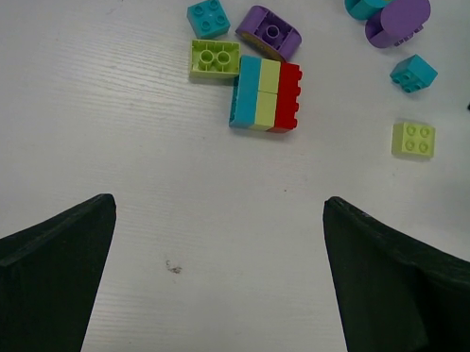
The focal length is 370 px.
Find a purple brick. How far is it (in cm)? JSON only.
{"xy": [262, 28], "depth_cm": 36.6}
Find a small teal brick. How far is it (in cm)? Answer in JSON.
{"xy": [207, 16], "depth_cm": 35.2}
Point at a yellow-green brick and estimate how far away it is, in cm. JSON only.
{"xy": [413, 137], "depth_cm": 38.3}
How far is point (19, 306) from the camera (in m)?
0.085
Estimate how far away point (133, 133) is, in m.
0.353
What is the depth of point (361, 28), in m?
0.400
